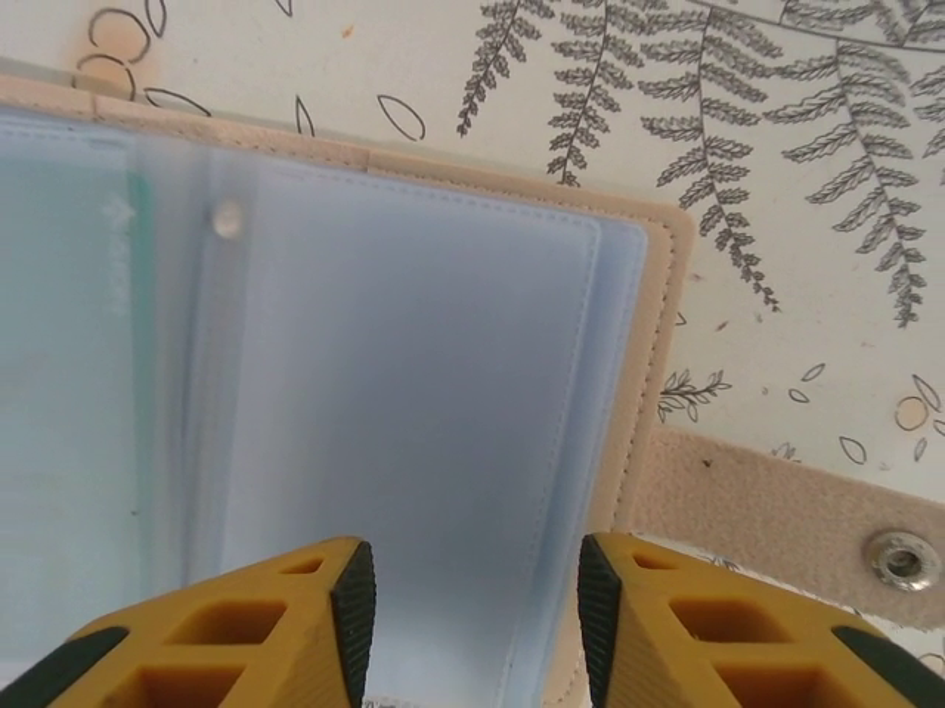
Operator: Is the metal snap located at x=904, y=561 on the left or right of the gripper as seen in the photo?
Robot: right
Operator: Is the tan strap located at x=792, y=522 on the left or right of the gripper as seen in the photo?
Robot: right
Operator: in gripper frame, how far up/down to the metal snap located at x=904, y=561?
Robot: down: 2.4 cm
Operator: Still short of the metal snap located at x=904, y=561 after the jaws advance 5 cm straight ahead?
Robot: no
